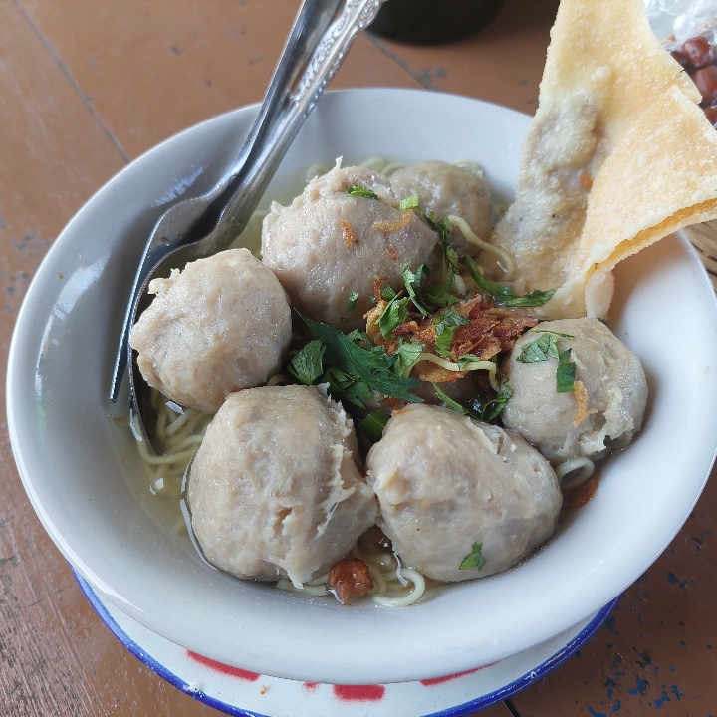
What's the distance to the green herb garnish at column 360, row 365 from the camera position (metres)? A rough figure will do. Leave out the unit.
0.24
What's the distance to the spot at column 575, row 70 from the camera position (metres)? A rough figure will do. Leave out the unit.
0.26
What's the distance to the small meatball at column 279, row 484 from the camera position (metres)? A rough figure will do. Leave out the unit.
0.21
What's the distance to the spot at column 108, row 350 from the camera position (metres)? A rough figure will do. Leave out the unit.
0.26
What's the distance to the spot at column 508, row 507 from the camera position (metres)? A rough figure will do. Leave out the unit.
0.22
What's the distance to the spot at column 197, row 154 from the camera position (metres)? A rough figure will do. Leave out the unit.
0.28
